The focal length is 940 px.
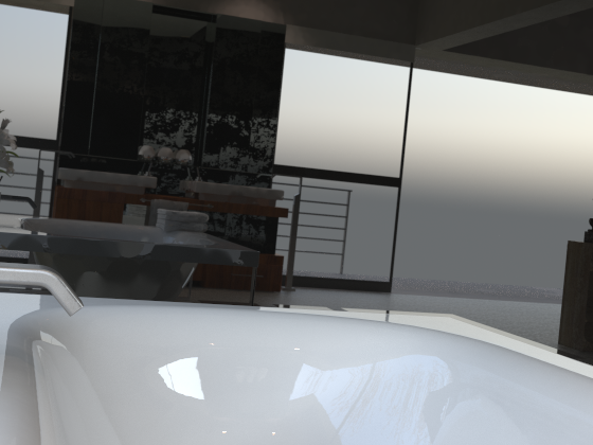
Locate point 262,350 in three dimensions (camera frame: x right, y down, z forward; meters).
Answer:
(-0.08, 0.32, 2.38)

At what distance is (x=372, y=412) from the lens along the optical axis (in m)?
2.32

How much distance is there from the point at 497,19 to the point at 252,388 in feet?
7.58

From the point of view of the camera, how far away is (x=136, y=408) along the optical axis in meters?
2.20

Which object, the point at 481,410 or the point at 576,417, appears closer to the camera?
the point at 576,417

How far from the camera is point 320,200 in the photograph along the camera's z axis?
383 centimetres

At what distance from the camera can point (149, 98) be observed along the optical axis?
143 inches

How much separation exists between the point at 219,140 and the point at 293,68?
1.38 feet

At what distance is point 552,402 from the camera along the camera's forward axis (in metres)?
1.84

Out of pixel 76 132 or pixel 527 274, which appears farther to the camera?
pixel 527 274

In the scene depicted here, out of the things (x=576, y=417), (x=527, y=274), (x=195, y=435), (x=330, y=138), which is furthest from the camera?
(x=527, y=274)

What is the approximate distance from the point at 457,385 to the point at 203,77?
1.91 metres

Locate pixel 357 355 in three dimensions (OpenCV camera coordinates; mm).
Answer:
(156, 337, 2387)

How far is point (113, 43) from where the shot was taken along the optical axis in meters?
3.57

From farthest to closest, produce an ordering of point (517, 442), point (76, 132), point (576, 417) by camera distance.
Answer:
1. point (76, 132)
2. point (517, 442)
3. point (576, 417)

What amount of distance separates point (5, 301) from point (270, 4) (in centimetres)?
191

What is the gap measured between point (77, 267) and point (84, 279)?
0.05 meters

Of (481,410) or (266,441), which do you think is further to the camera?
(266,441)

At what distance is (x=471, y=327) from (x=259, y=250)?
4.64 feet

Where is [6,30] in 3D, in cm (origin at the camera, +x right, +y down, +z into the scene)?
(-104, -70, 347)

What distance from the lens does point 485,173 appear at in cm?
403

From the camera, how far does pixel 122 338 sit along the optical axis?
223cm

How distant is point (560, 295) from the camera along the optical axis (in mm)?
4161
